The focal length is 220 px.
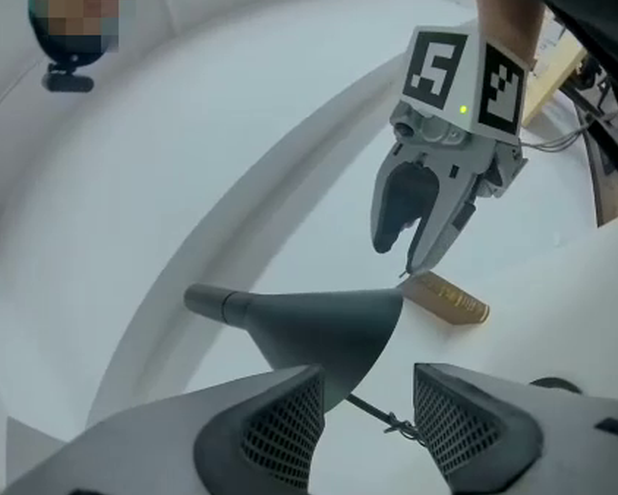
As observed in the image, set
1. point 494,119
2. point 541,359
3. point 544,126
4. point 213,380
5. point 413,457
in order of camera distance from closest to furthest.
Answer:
point 494,119
point 541,359
point 413,457
point 213,380
point 544,126

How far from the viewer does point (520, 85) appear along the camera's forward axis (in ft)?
0.288

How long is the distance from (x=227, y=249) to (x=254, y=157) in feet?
0.956

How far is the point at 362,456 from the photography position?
1.422ft

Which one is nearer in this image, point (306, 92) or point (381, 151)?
point (306, 92)

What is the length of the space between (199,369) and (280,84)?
3.222 ft

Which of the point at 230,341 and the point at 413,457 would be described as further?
the point at 230,341

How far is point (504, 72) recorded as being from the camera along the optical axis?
0.274ft

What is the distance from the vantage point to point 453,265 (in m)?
0.592

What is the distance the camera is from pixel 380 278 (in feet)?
2.011

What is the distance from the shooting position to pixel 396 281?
603 millimetres

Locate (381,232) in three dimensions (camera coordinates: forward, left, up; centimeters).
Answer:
(21.1, -7.1, 1.6)

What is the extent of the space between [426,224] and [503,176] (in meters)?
0.072

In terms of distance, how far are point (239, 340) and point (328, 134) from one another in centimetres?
79.9

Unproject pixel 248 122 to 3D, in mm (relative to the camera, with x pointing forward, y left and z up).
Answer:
(677, 208, 398)

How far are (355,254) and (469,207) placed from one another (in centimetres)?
50.6

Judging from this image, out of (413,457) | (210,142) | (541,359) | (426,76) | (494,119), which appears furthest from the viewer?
(210,142)

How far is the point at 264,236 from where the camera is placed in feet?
2.341

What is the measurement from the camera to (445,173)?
0.147m

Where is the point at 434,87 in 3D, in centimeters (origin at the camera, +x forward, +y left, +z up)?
(11.5, -7.7, 11.1)

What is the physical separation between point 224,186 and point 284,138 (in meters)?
0.229

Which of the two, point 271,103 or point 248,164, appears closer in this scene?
point 248,164

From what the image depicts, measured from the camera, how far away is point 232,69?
829 millimetres
